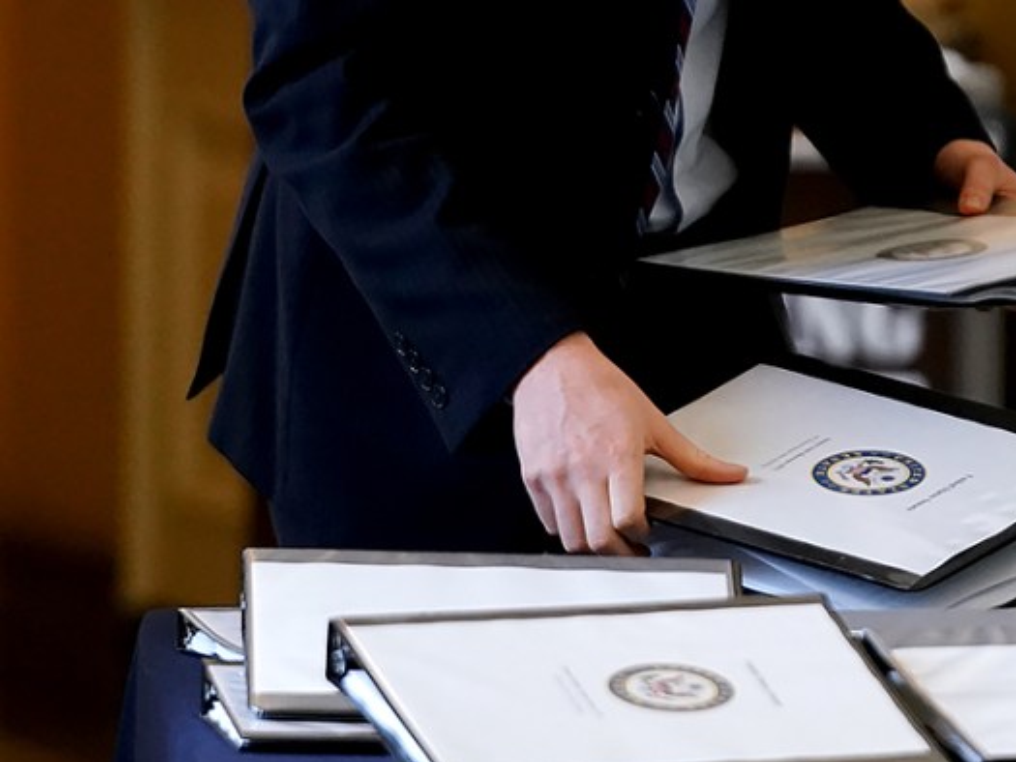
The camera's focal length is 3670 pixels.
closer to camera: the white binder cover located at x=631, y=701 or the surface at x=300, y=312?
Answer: the white binder cover located at x=631, y=701
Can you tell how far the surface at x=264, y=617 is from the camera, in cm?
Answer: 192 cm
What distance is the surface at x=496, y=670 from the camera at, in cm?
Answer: 176 cm
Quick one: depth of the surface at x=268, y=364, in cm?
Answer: 248 cm
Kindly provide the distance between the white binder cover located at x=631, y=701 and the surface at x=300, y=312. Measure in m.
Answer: 0.75 m
